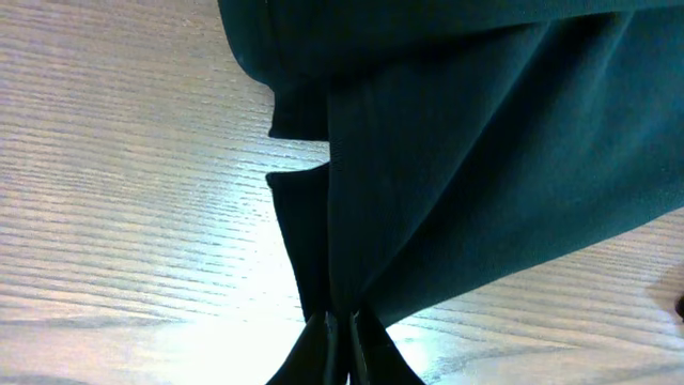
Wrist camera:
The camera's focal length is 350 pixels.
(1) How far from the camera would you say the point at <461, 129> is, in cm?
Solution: Approximately 17.0 centimeters.
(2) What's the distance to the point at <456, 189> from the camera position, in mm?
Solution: Estimated at 179 millimeters.
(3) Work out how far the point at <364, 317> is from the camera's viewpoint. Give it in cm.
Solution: I'd say 7.9 centimeters.
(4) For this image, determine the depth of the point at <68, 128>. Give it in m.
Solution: 0.177 meters or so.
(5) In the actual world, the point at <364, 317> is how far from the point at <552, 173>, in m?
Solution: Roughly 0.152 meters.
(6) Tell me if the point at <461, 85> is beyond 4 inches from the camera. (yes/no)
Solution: Yes
